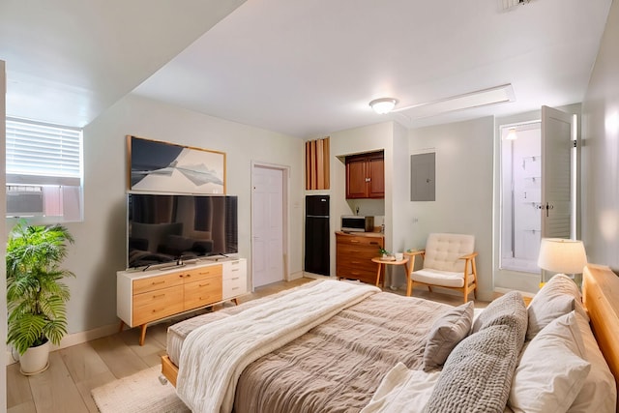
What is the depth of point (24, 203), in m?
2.598
